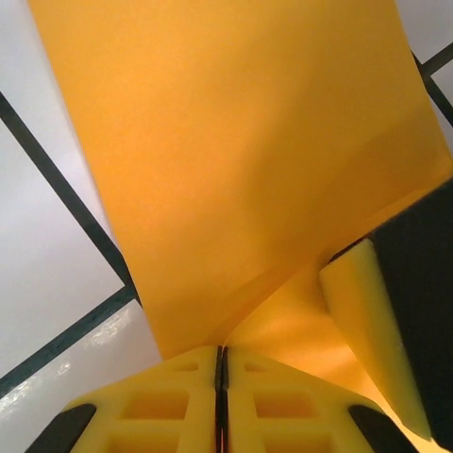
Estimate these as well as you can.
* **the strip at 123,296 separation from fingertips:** 1.2 inches
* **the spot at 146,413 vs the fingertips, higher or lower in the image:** lower
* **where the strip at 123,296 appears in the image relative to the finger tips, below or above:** above
